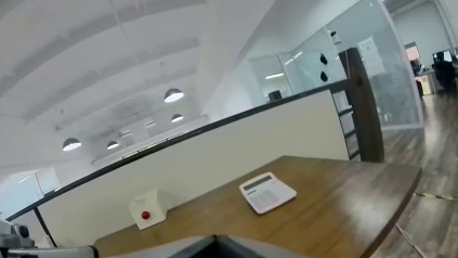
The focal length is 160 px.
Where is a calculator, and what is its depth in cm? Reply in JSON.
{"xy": [267, 191], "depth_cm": 45.3}
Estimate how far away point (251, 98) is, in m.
3.36
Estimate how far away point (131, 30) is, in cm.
237.6
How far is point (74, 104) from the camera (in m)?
3.24
